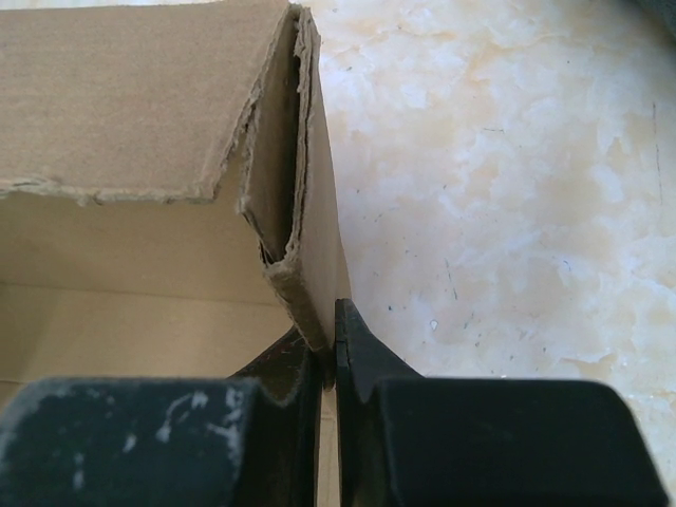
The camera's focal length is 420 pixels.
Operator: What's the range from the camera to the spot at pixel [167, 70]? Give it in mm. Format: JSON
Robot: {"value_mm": 71}
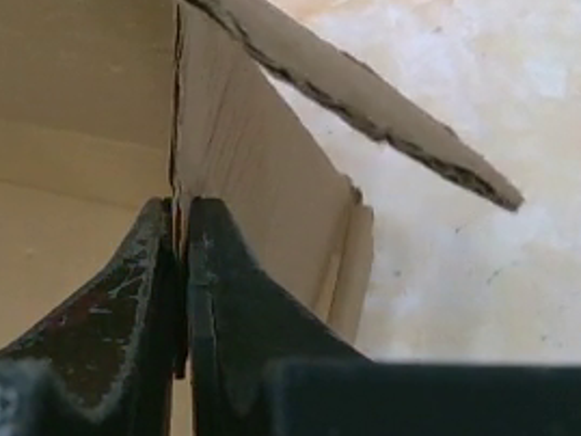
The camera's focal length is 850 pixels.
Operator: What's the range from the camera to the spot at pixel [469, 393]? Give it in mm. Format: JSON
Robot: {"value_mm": 35}
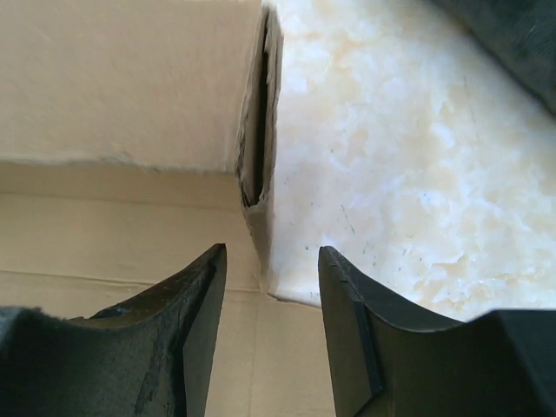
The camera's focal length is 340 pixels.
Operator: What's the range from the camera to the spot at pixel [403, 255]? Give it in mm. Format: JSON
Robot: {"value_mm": 256}
